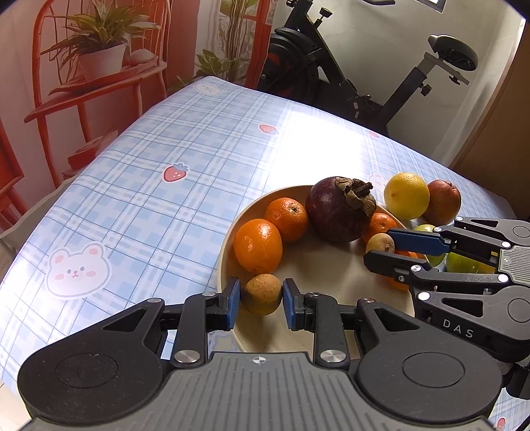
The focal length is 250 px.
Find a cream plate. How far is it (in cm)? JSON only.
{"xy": [325, 275], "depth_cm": 20.0}
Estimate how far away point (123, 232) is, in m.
0.194
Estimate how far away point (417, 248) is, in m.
0.172
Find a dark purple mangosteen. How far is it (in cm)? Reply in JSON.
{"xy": [340, 209], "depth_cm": 18.7}
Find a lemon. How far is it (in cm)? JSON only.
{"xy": [406, 195], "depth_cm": 23.7}
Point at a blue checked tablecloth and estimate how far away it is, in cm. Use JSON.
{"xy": [159, 212], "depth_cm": 21.5}
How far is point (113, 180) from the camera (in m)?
0.229
